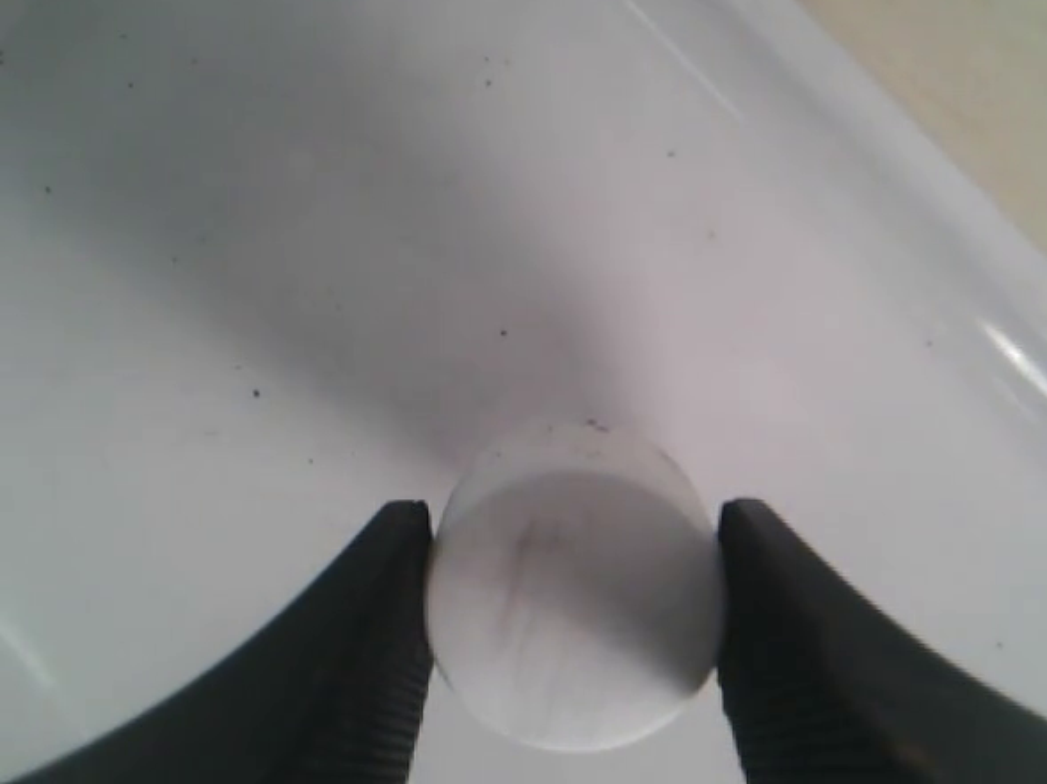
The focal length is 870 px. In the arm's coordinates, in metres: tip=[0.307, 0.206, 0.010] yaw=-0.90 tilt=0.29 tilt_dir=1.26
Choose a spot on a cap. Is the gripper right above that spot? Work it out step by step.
Cap: pixel (573, 614)
Going straight down, the gripper lands at: (578, 569)
Offset right in the image ≈ 0.003 m
Offset up in the image ≈ 0.004 m
Image right, in the arm's axes = (cos(yaw), sin(yaw)) = (cos(-0.90), sin(-0.90)) = (0.622, -0.783)
Image up, in the arm's axes = (-sin(yaw), cos(yaw)) = (0.783, 0.622)
Move = offset right * image right + offset up * image up = 0.003 * (0.622, -0.783) + 0.004 * (0.783, 0.622) = (0.005, 0.000) m
Target = tip + move = (0.307, 0.206) + (0.005, 0.000) = (0.312, 0.206) m
Length of the move = sqrt(0.005^2 + 0.000^2) = 0.005 m
Lined up (within 0.02 m)? 0.005 < 0.02, so yes
